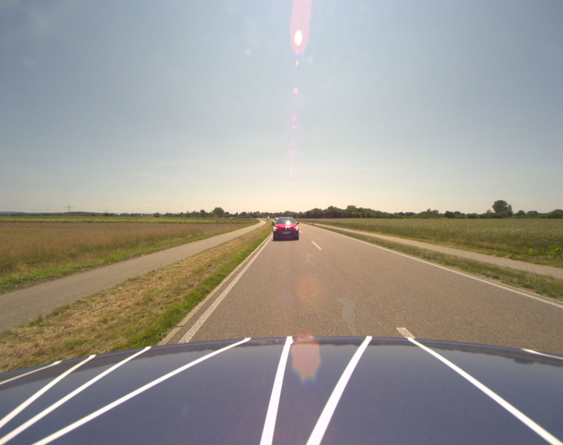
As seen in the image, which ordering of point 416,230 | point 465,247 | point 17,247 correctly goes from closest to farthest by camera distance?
point 17,247 < point 465,247 < point 416,230

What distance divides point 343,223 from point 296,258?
39192mm

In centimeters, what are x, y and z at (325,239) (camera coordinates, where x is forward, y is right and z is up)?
(1665, 320, -119)

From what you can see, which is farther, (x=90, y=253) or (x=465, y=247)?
(x=465, y=247)

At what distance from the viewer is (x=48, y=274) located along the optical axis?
853 cm

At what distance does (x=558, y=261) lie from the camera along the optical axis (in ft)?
34.9

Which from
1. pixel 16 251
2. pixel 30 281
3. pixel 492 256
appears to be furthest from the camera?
pixel 492 256

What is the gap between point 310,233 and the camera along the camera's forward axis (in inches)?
887

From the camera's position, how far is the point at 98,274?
9080mm

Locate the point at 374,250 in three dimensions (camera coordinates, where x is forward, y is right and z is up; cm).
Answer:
(1100, 444, -131)

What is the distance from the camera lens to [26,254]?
906cm

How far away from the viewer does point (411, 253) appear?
383 inches

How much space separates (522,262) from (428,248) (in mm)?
5028

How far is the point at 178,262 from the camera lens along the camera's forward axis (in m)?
11.1

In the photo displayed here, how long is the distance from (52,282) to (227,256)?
18.5 ft

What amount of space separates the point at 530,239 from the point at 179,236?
24297 mm

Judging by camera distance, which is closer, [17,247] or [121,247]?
[17,247]

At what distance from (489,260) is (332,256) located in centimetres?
815

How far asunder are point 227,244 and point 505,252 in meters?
16.9

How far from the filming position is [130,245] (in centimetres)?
1432

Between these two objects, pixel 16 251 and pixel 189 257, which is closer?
pixel 16 251

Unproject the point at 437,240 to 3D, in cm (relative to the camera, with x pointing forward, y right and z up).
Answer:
(1865, 1267, -144)

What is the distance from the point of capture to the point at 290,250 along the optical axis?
1196 cm
